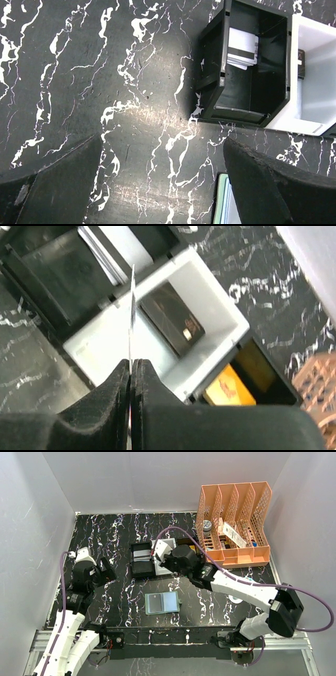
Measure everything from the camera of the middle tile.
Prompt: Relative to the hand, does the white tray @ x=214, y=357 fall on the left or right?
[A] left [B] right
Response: B

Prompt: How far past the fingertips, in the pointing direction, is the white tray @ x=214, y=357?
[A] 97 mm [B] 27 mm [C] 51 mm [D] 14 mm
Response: A

